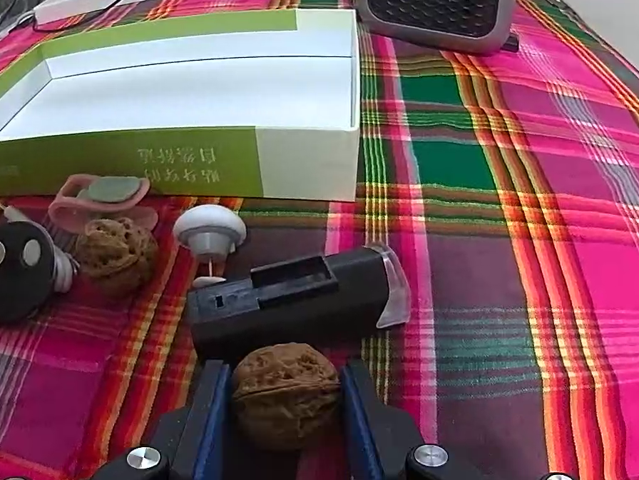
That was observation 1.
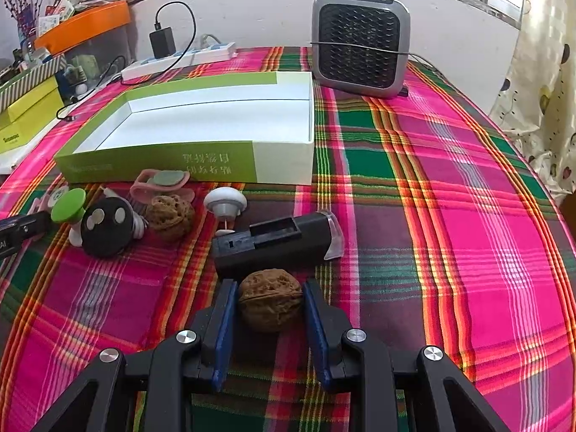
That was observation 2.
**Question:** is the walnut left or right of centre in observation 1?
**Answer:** left

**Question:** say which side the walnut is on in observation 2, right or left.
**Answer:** left

